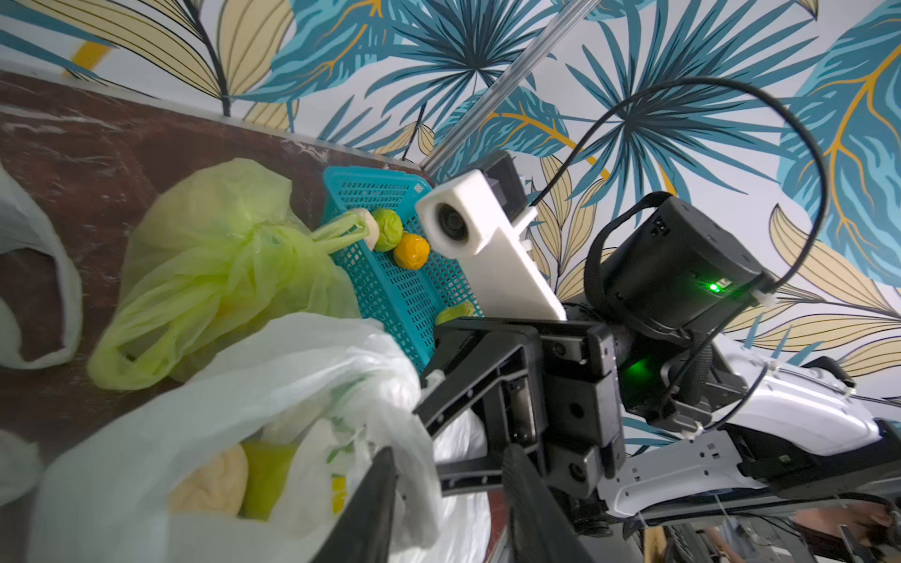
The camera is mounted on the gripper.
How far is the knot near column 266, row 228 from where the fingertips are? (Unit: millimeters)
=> Estimated at 257 mm.
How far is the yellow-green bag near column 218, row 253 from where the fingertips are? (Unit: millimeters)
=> Estimated at 255 mm.
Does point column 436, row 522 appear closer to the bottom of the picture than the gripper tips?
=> Yes.
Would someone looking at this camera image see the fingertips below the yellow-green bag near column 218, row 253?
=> Yes.
